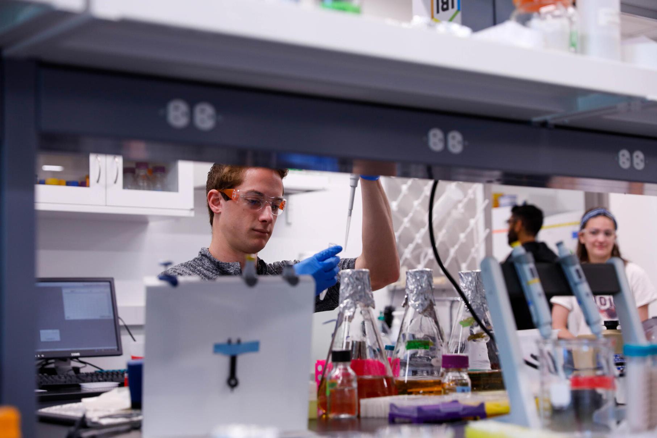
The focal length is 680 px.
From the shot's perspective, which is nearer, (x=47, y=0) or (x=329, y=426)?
(x=47, y=0)

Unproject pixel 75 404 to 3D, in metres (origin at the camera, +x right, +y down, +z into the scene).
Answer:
(-0.50, 0.37, 1.36)

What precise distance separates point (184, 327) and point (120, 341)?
2.21 metres

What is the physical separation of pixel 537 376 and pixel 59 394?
1.33m

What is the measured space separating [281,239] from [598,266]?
125 inches

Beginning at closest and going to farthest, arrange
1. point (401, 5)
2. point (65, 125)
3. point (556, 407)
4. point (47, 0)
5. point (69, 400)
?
point (47, 0) < point (65, 125) < point (556, 407) < point (69, 400) < point (401, 5)

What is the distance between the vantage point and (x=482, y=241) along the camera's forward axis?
4773 mm

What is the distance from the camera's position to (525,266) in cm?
107

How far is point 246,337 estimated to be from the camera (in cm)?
102

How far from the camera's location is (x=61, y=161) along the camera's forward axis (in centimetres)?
307

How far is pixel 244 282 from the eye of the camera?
1.02 meters

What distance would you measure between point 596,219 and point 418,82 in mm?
3530

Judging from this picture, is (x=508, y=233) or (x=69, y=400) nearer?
(x=69, y=400)

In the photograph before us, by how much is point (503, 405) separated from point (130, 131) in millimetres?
770

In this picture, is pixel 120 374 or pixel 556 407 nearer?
pixel 556 407

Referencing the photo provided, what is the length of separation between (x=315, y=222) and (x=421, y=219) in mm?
726

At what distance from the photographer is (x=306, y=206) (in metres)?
4.40

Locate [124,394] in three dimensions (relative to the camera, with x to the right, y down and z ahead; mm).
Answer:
(-394, 340, 1321)

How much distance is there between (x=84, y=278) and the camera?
302 cm

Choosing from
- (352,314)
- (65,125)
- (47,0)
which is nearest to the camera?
(47,0)

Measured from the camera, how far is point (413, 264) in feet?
14.7

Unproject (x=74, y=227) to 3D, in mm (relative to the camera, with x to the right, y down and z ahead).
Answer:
(-1338, 46, 3592)

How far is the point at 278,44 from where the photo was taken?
2.78 ft
